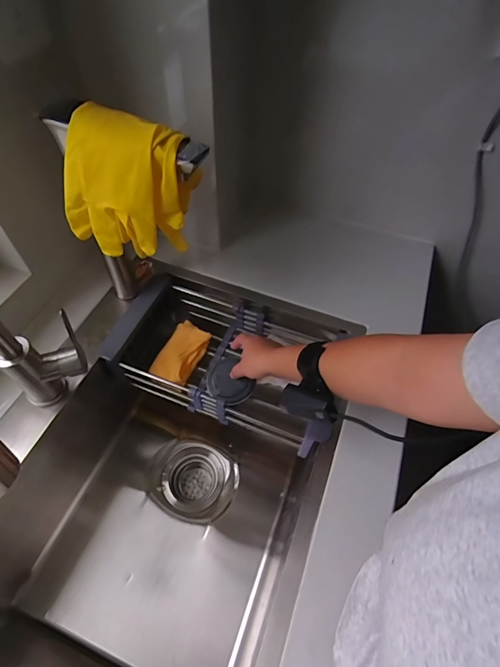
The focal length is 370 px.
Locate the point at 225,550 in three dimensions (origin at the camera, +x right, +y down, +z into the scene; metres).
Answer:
(-0.040, 0.354, 0.596)

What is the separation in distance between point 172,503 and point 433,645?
0.522 m

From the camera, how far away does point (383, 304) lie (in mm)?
925

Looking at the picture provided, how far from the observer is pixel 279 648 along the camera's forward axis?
398mm

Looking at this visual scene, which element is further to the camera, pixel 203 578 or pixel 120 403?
pixel 120 403

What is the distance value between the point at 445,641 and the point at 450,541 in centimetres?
4.3

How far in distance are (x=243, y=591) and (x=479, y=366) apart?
1.687 ft

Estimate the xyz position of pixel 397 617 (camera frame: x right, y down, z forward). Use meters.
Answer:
(0.082, 0.157, 0.204)

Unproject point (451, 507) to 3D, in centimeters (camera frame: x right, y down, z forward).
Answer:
(11.3, 9.8, 20.6)

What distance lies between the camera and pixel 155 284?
65.7 centimetres

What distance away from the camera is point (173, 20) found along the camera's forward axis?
1.712 ft

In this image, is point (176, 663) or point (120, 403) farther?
point (120, 403)

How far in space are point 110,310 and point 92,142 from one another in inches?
12.14

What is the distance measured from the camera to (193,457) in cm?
67.9

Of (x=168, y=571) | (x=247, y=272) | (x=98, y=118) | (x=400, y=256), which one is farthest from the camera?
(x=247, y=272)

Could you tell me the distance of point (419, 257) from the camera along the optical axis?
77.5 cm

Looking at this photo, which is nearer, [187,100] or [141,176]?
[141,176]

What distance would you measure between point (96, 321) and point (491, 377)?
55.9cm

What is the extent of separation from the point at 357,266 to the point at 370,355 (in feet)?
1.788

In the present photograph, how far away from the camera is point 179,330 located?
2.171 ft

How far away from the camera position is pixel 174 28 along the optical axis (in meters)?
0.538

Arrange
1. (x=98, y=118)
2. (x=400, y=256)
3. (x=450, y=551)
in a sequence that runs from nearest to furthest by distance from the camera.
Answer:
(x=450, y=551) < (x=98, y=118) < (x=400, y=256)

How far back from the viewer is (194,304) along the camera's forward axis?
27.11 inches
